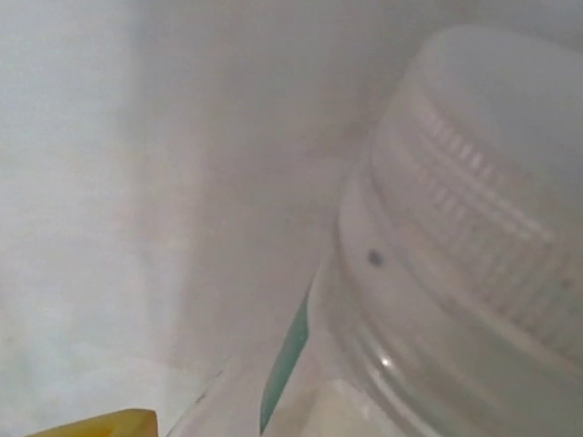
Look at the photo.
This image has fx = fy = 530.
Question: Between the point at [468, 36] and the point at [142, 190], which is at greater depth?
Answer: point at [142, 190]

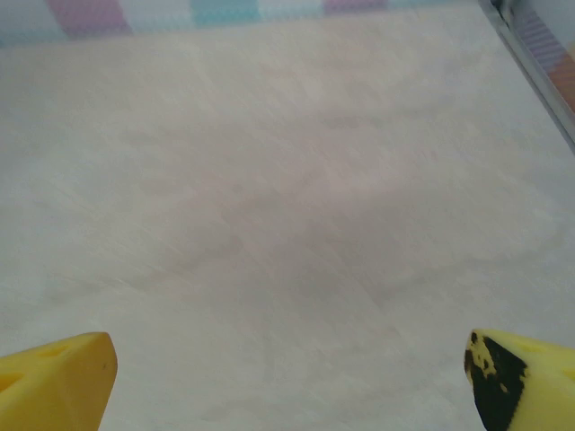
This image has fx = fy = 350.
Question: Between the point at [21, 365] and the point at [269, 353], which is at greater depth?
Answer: point at [269, 353]

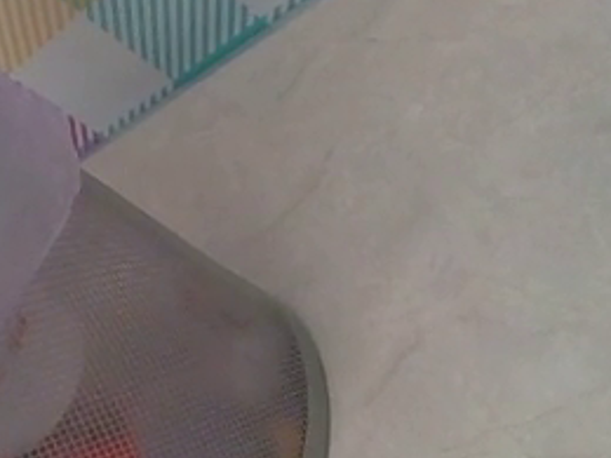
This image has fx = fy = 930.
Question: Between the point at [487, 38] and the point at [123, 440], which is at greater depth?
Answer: point at [487, 38]

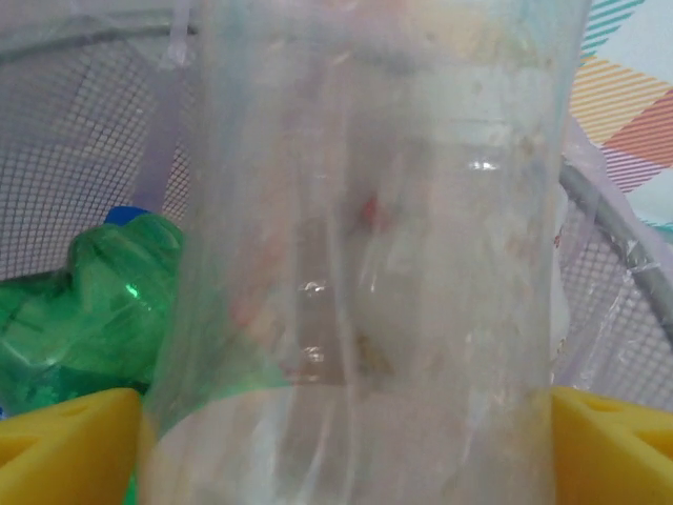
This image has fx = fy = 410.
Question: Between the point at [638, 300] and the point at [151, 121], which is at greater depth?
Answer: point at [151, 121]

